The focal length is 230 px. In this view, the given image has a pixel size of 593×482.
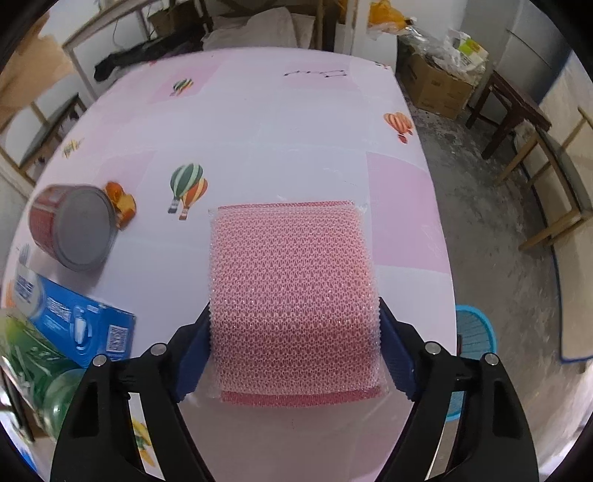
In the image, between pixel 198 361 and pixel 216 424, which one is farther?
pixel 216 424

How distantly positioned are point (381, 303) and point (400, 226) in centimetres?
7.2

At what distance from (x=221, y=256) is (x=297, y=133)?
0.452ft

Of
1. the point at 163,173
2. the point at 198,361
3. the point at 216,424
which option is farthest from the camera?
the point at 163,173

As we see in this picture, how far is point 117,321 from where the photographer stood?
0.341ft

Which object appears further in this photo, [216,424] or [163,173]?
[163,173]

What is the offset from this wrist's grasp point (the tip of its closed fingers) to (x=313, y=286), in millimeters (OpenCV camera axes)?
(7, -19, -34)

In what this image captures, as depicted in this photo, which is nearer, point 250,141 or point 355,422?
point 355,422

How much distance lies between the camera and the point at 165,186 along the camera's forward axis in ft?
0.546

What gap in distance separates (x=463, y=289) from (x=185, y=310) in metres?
0.779

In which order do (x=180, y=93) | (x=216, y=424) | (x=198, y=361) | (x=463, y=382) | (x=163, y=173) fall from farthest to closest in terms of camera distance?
(x=180, y=93) > (x=163, y=173) > (x=216, y=424) > (x=198, y=361) > (x=463, y=382)

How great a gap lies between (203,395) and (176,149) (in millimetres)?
205

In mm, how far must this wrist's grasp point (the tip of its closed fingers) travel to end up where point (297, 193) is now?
79

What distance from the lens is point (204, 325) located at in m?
0.088

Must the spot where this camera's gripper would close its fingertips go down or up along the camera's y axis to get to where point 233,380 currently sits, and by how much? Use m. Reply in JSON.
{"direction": "down", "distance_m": 0.024}

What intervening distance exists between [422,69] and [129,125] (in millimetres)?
1304

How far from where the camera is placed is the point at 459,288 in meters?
0.590

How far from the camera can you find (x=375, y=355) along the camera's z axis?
88 millimetres

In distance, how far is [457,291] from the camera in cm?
58.7

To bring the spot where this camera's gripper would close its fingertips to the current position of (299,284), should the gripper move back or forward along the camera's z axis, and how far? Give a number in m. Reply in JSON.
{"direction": "back", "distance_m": 0.034}

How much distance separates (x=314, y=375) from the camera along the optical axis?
0.285 feet

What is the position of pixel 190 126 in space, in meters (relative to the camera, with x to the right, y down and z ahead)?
(-0.108, -0.124, 0.197)

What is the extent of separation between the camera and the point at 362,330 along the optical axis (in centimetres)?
8.9

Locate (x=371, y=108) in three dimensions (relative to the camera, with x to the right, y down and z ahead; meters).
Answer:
(0.083, -0.147, 0.204)

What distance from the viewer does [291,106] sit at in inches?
7.98

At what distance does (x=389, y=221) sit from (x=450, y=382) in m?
0.118

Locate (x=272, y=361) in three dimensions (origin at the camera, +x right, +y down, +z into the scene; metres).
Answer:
(-0.009, 0.049, 0.088)
